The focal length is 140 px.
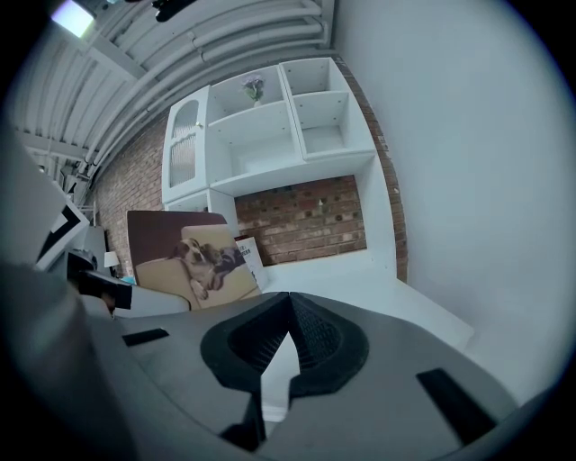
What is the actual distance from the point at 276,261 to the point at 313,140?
2.490 feet

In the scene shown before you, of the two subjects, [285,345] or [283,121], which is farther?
[283,121]

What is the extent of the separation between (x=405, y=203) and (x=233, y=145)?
44.10 inches

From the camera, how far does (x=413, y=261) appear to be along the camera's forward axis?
2.199 ft

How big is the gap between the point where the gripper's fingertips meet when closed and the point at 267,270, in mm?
683

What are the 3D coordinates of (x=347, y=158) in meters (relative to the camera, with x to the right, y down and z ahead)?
(0.230, -0.266, 0.479)

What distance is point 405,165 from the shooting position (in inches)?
24.01

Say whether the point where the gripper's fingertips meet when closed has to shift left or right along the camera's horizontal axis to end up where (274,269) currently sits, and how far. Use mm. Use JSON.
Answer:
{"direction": "left", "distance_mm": 73}

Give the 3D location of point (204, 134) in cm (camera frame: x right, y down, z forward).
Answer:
(-39.4, -43.0, 50.5)

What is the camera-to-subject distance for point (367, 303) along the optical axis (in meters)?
0.367

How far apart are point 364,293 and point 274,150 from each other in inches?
32.56

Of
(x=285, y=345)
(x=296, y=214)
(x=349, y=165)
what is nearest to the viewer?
(x=285, y=345)

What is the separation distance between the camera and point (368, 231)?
65.9cm

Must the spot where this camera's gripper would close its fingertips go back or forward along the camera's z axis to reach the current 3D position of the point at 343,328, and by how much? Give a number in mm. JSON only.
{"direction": "back", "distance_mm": 52}

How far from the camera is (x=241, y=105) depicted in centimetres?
69.2

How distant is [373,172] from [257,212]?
65.4 centimetres

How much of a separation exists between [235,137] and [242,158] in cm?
12.9

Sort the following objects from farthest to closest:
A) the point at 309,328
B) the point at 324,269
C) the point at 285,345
the point at 324,269 → the point at 285,345 → the point at 309,328

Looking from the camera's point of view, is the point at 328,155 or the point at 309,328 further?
the point at 328,155

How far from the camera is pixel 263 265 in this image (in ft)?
2.729

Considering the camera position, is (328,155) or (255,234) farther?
(255,234)

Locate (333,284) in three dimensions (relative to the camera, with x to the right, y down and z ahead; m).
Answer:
(0.189, 0.249, 0.540)

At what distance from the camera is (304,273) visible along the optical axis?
71.8cm

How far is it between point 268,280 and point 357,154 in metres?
0.740

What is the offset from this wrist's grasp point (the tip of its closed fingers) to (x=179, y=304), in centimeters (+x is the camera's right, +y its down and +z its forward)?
(-10.5, 2.7, -0.1)

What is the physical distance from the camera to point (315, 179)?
0.710 meters

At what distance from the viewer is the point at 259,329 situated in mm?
70
